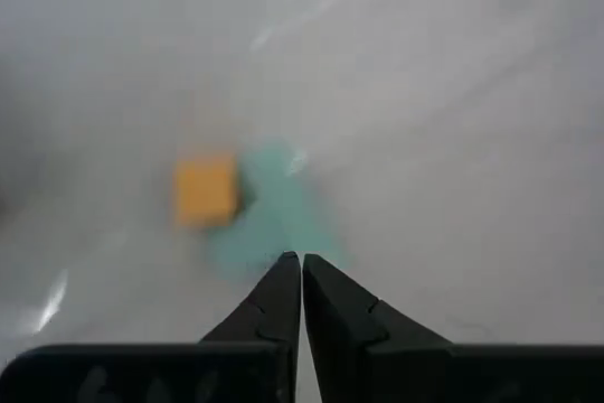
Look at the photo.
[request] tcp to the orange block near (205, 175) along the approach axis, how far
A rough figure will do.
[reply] 9 centimetres
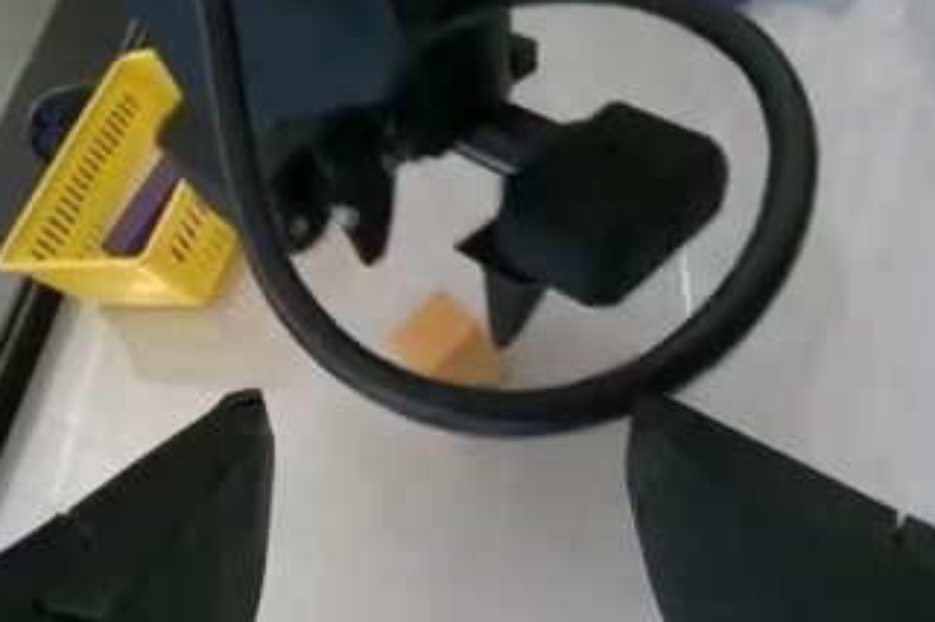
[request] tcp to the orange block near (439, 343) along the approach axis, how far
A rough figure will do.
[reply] 23 centimetres
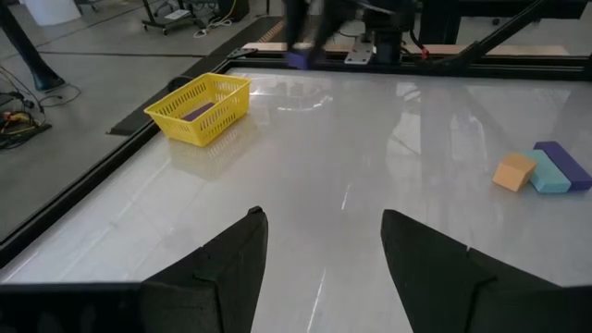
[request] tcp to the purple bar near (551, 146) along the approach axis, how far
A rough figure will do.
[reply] 27 centimetres
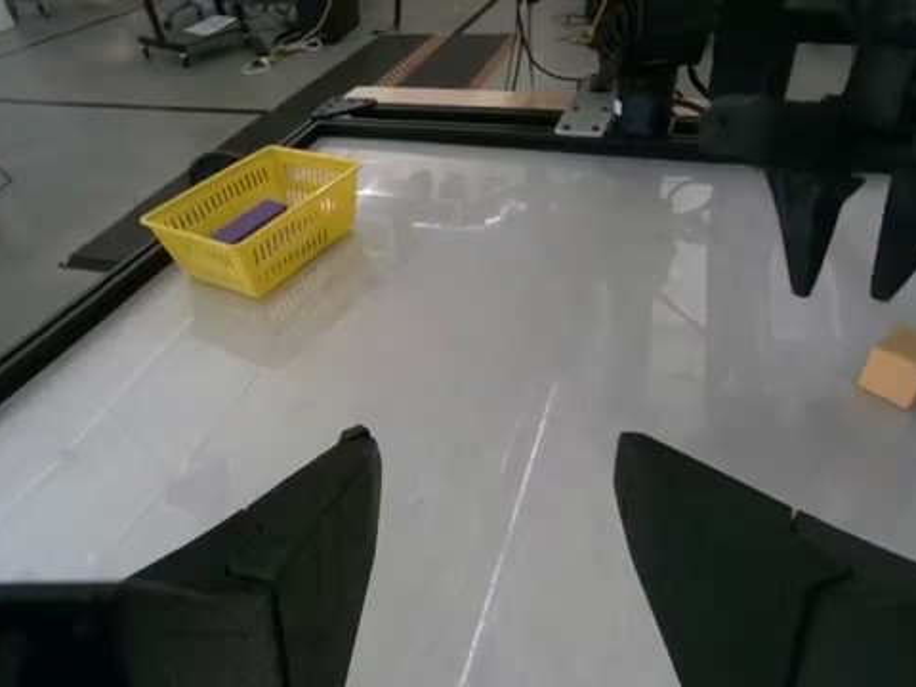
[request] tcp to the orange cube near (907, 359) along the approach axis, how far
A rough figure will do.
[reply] 22 centimetres
